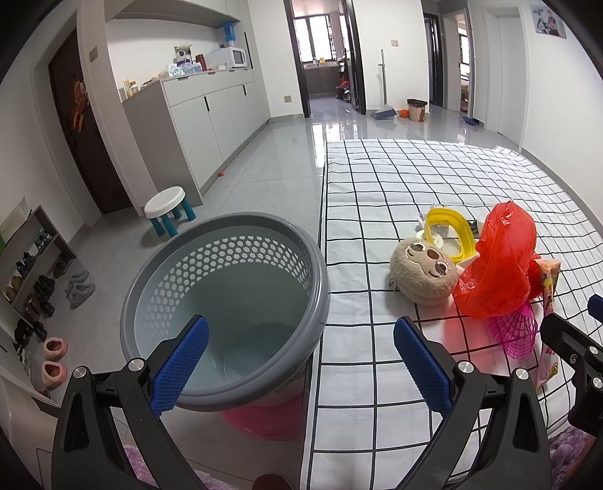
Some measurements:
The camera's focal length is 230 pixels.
Operator: Checking: how far is pixel 135,171 from my camera right now in cm?
Robot: about 118.0 centimeters
Operator: Pixel 218,366 or pixel 415,371: which one is nearer the camera?
Robot: pixel 415,371
Operator: Which one is less deep in the scene, pixel 225,173 or pixel 445,392?
Robot: pixel 445,392
Operator: how far is pixel 135,171 from pixel 318,151 in real life
[cm]
Robot: about 137.7 centimeters
Operator: Check if pixel 318,151 is closer to camera than pixel 344,134.
Robot: yes
Operator: Measure how far pixel 344,134 and pixel 415,371 are from each other. [cm]
Robot: about 229.6 centimeters
Operator: What's the length of the vector from pixel 445,392 to pixel 218,366 in cm?
Robot: about 41.8 centimeters
